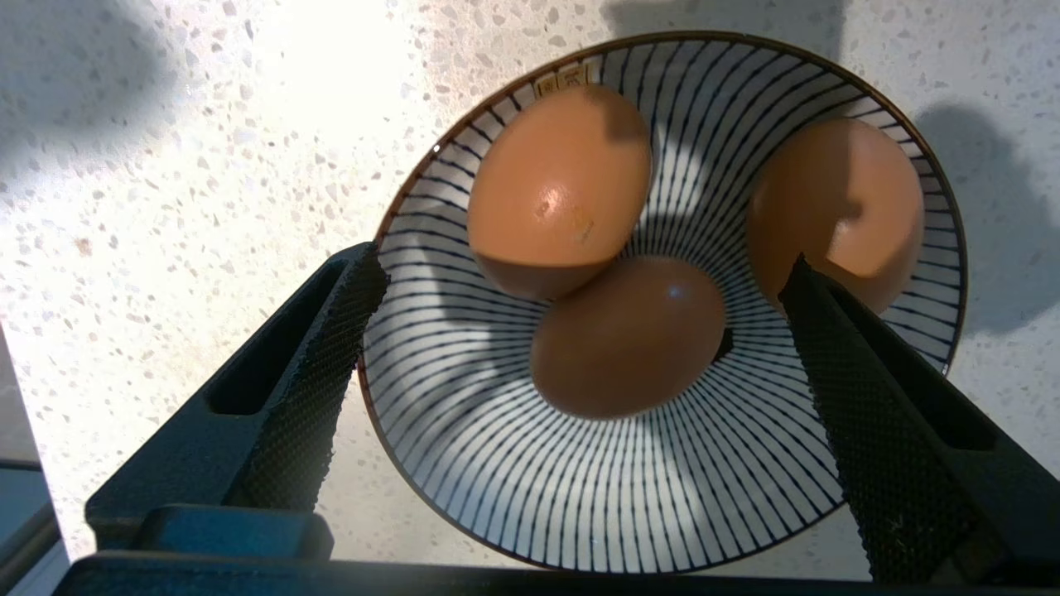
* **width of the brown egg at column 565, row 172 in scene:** 0.040 m
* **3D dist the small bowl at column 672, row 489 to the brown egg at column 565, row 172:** 0.143 m
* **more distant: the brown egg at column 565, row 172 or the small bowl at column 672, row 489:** the small bowl
